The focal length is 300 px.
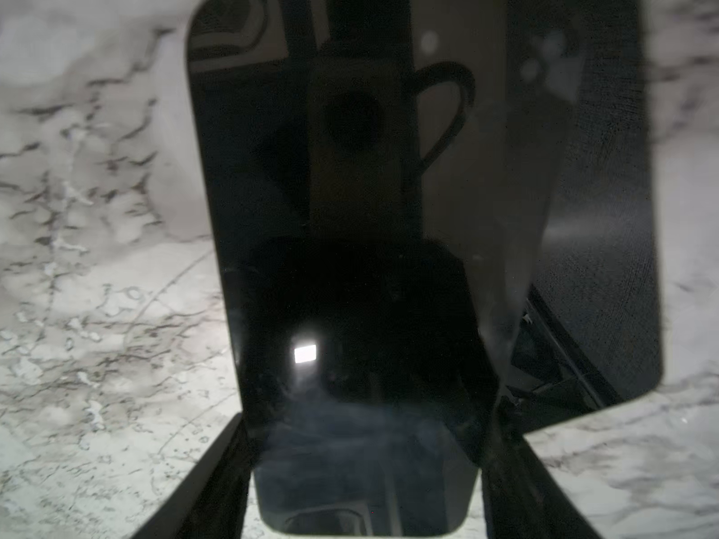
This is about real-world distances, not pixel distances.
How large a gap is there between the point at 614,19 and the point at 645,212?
5.3 centimetres

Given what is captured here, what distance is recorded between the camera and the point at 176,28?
70 millimetres

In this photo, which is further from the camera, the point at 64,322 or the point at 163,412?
the point at 163,412

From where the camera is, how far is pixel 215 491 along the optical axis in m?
0.068

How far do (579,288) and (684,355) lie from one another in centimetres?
6.5

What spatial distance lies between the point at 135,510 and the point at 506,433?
220mm

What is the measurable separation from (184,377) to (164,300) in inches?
1.46

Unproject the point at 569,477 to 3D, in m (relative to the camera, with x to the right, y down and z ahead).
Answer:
(0.113, 0.105, 0.170)

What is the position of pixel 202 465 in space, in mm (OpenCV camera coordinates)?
(-36, 42, 70)

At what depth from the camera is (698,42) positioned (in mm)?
74

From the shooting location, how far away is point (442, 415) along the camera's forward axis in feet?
0.277

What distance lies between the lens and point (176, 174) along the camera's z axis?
0.087 meters

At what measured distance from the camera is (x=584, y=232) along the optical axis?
0.311 ft

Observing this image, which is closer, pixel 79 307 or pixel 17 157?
pixel 17 157

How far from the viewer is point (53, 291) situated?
10.5 centimetres

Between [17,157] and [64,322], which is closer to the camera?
[17,157]

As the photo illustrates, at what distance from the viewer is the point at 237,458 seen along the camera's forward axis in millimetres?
80
